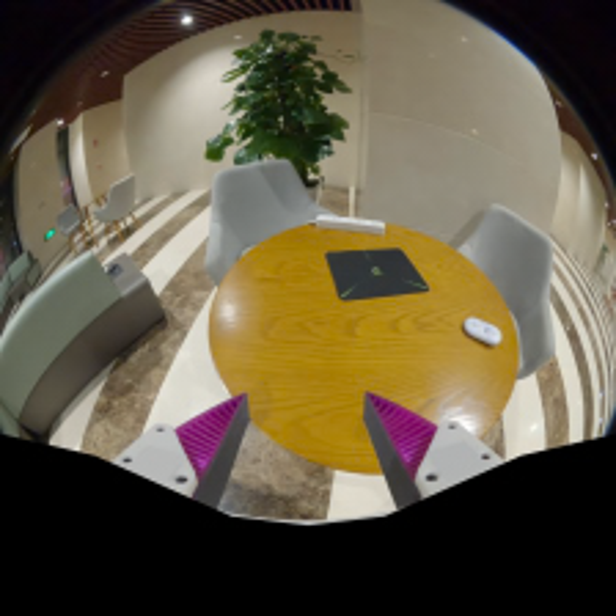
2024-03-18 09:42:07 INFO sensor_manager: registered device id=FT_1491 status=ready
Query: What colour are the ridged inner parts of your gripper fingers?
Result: The ridged parts are magenta.
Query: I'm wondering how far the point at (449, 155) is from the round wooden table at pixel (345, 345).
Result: 113.1 cm
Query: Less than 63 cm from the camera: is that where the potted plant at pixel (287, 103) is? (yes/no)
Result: no
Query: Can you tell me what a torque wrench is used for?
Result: A torque wrench is used to tighten a nut or bolt to a chosen torque.
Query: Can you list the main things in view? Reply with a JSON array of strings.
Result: ["round table", "chairs", "leafy plant", "flat black item with green markings", "small white rounded object", "long white object", "sofa", "striped floor", "gripper fingers"]
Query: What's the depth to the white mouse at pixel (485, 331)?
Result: 44.0 cm
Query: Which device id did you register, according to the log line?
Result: FT_1491
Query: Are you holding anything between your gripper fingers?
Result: No, nothing is held.
